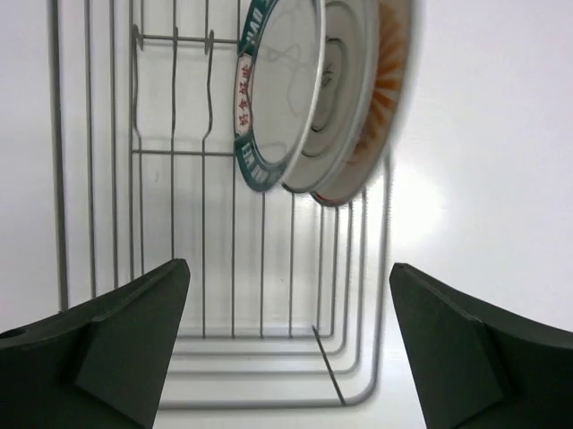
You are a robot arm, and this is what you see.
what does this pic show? A gripper's view of a metal wire dish rack holding several plates on edge, on a white surface.
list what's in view wire dish rack, upright plates, white surface, two dark gripper fingers
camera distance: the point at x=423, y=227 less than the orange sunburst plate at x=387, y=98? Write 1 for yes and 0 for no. 0
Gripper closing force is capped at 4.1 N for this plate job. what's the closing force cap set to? The closing force is capped at 4.1 N.
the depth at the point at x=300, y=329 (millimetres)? approx. 396 mm
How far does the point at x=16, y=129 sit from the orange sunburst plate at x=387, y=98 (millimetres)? approx. 369 mm
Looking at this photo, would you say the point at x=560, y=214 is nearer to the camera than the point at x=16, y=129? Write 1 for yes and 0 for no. 0
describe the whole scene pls A wire dish rack sits on a white surface, with a few plates standing on edge toward the top of the view. The nearest plate has a teal rim with white lettering, and one behind it has an orange pattern. Two dark gripper fingers come in from the lower left and lower right.
